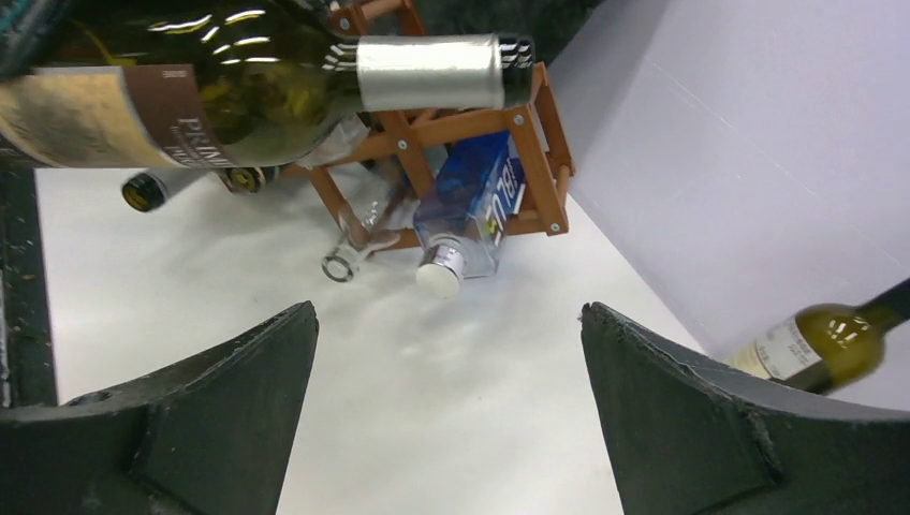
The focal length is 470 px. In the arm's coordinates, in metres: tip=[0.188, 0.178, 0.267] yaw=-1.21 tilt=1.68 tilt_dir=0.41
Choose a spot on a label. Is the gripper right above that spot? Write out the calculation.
Label: pixel (105, 117)
Where the gripper would land: below the image
Offset right in the image ≈ -0.131 m
Offset up in the image ≈ 0.063 m
Image right, in the arm's axes = (cos(yaw), sin(yaw)) = (cos(-1.21), sin(-1.21)) = (0.353, -0.936)
Image up, in the arm's axes = (-sin(yaw), cos(yaw)) = (0.936, 0.353)
Move = offset right × image right + offset up × image up = -0.131 × (0.353, -0.936) + 0.063 × (0.936, 0.353) = (0.013, 0.145) m
Goal = tip + move = (0.188, 0.178) + (0.013, 0.145) = (0.201, 0.323) m
Length of the move = √(0.013² + 0.145²) = 0.146 m
Lined up (within 0.02 m)? 0.146 ≥ 0.02, so no
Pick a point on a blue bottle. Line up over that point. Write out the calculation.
Blue bottle: pixel (466, 209)
Where the gripper would land: below the image
Offset right in the image ≈ 0.050 m
Offset up in the image ≈ 0.181 m
Image right, in the arm's axes = (cos(yaw), sin(yaw)) = (cos(-1.21), sin(-1.21)) = (0.353, -0.936)
Image up, in the arm's axes = (-sin(yaw), cos(yaw)) = (0.936, 0.353)
Move = offset right × image right + offset up × image up = 0.050 × (0.353, -0.936) + 0.181 × (0.936, 0.353) = (0.187, 0.017) m
Goal = tip + move = (0.188, 0.178) + (0.187, 0.017) = (0.375, 0.195) m
Length of the move = √(0.187² + 0.017²) = 0.188 m
Already lined up (within 0.02 m)? 0.188 ≥ 0.02, so no
